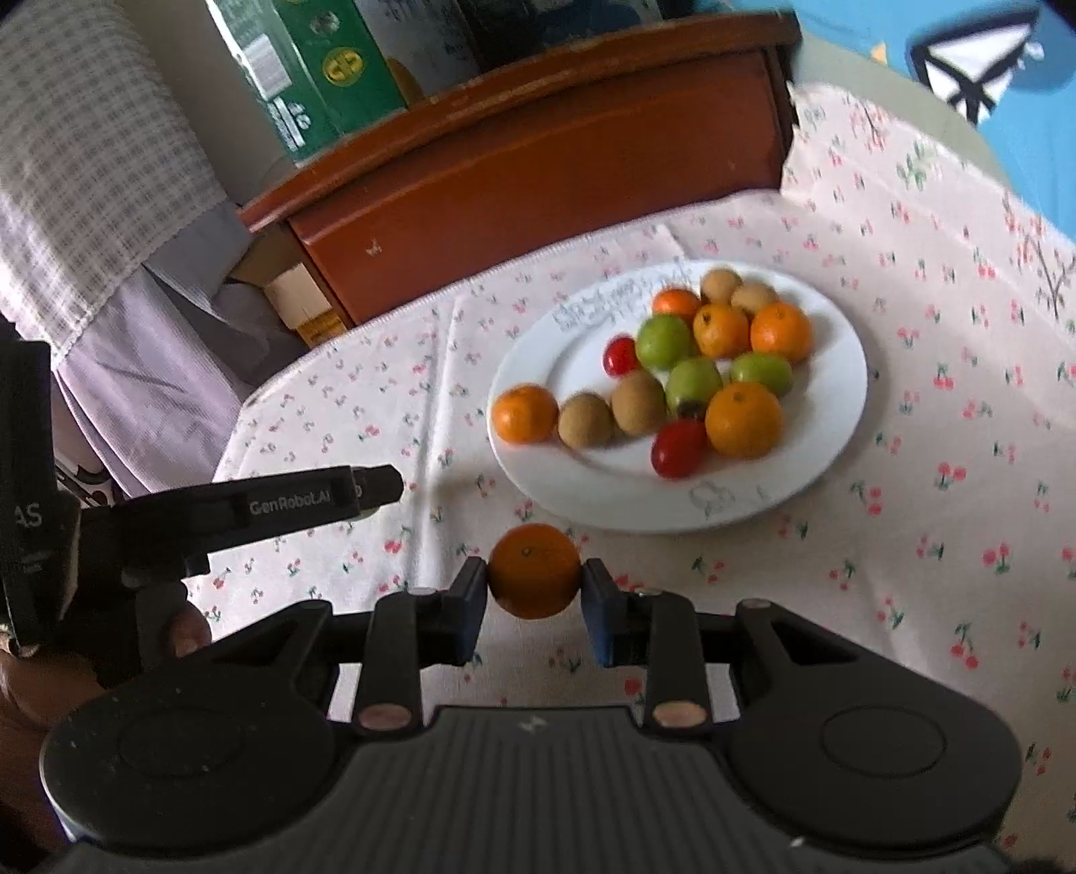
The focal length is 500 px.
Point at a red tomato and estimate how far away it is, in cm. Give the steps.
Position in the image: (678, 450)
Opposite edges: (679, 419), (679, 478)
Size in pixels = 478 - 419 = 59 px
Actual size ≈ 2.6 cm
Distance = focal length * actual size / size in pixels = 500 * 2.6 / 59 = 22.0 cm
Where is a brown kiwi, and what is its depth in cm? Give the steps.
Position in the image: (584, 426)
Opposite edges: (585, 392), (585, 448)
Size in pixels = 448 - 392 = 56 px
Actual size ≈ 2.7 cm
Distance = focal length * actual size / size in pixels = 500 * 2.7 / 56 = 24.1 cm
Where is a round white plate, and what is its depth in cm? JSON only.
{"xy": [610, 489], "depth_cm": 21.8}
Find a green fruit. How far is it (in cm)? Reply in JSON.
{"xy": [764, 368], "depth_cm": 21.1}
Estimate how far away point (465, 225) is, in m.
0.388
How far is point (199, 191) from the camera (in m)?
0.503
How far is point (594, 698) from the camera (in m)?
0.167
